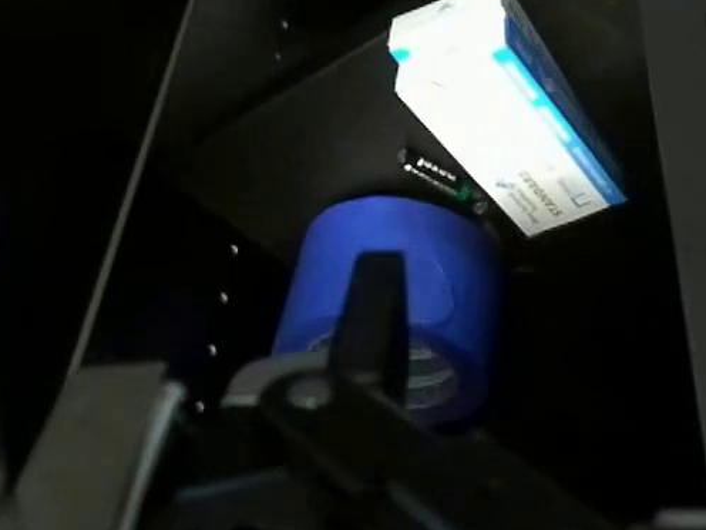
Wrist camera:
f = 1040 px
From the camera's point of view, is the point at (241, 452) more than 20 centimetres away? No
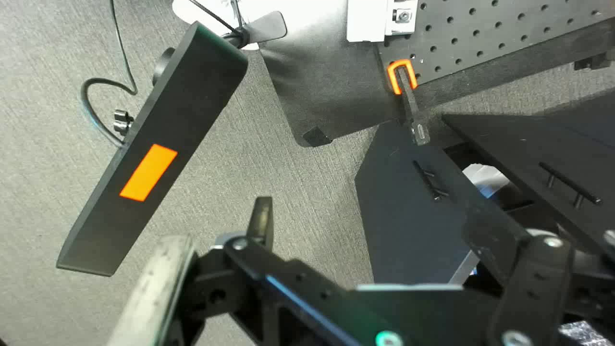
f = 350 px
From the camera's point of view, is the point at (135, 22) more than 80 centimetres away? Yes
